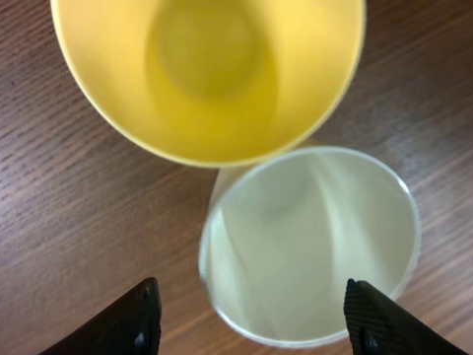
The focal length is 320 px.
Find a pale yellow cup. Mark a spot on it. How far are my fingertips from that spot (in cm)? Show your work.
Where the fingertips would meet: at (260, 294), depth ≈ 9.5 cm
Pale yellow cup: at (215, 78), depth ≈ 16.0 cm
Forward = object depth - fingertip depth = 16.0 - 9.5 = 6.5 cm
Right of the fingertips ≈ -2.3 cm
Down from the fingertips ≈ -8.4 cm
Total distance = √(forward² + right² + down²) = √(6.5² + (-2.3)² + (-8.4)²) = 10.9 cm
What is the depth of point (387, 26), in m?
0.17
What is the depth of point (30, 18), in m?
0.14
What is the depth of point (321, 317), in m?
0.13
